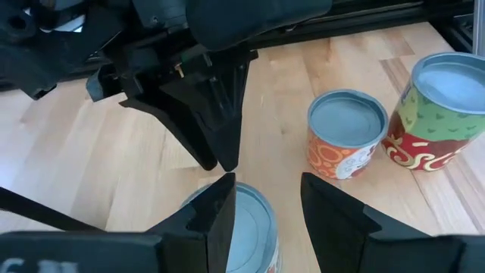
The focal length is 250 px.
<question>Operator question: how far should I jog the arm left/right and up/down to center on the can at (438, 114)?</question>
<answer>Needs 0.128 meters to the right and 0.013 meters up to point at the can at (438, 114).</answer>
